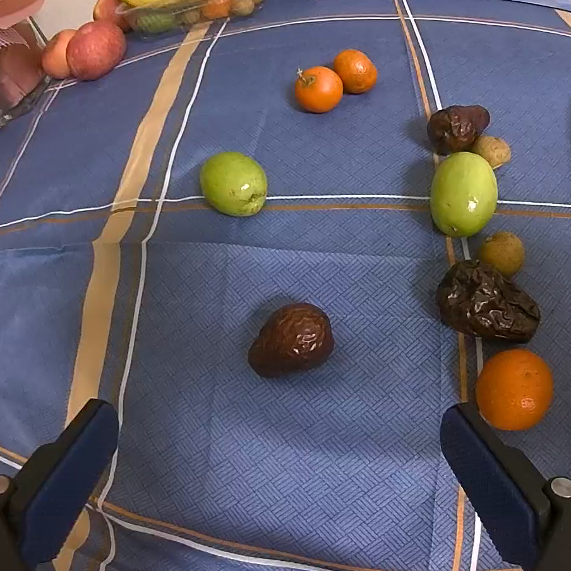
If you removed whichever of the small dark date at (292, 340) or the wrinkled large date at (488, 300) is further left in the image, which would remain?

the wrinkled large date

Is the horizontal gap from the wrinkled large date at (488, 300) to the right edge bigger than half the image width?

no

